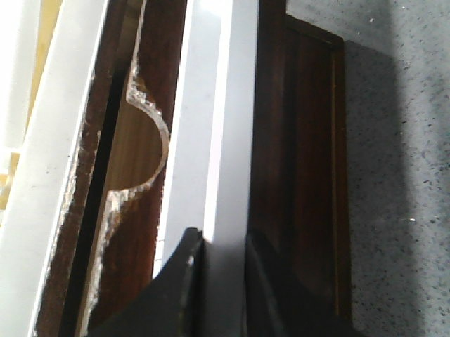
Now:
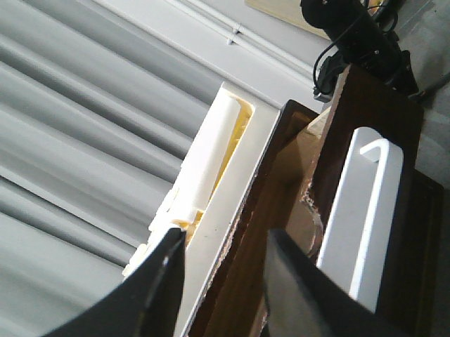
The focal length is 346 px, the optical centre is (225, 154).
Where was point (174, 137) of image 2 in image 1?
hidden
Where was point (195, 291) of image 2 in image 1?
[34, 267]
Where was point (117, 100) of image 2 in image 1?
out of view
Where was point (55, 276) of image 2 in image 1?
out of view
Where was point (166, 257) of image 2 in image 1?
on the gripper
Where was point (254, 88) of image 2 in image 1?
out of view
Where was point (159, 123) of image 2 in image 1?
hidden
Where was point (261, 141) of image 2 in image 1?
[93, 24]
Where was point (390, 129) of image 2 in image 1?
out of view
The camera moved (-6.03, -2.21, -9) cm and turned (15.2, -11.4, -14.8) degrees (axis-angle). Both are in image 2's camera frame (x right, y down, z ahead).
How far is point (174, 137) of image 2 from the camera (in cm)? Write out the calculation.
Same point in image 1: hidden, so can't triangulate
Depth: about 96.5 cm
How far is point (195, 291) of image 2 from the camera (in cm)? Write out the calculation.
Same point in image 1: (34, 267)
Lens distortion: small
Without the rotation = (34, 267) rotated by (-15.2, 11.4, 14.8) degrees = (67, 315)
Parallax in x = 67 - 195 = -128 px
Pixels from centre = 67 - 225 = -158 px
Depth = (focal length * move right - pixels from centre * move ahead) / parallax = (346 * (-6.03) - (-158) * (-9)) / (-128) = (-2086.38 - 1422) / (-128) = -3508.38 / (-128) = 27.4 cm
